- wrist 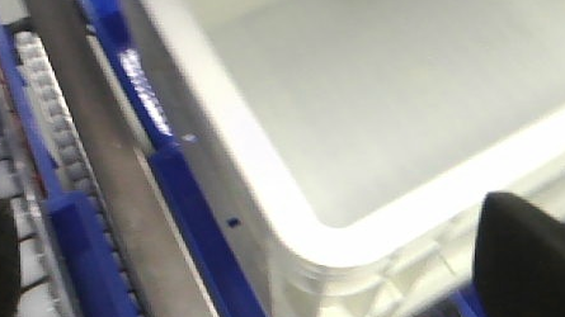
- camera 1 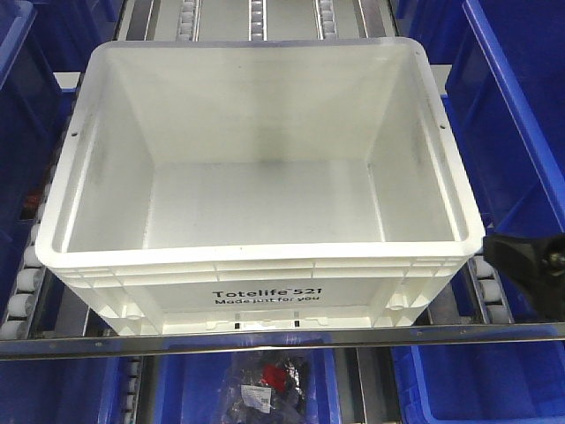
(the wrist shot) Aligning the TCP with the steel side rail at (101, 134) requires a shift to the left.
